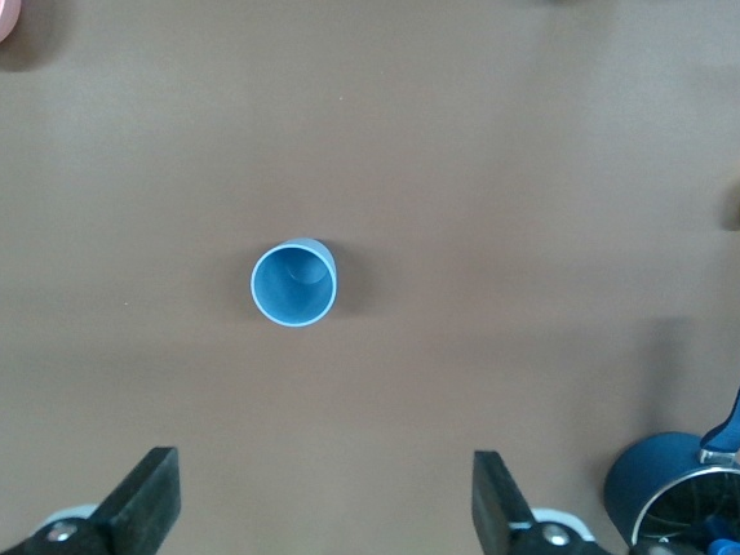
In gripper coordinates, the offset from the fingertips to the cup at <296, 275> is 0.060 m to the left, 0.020 m up and 0.397 m forward.
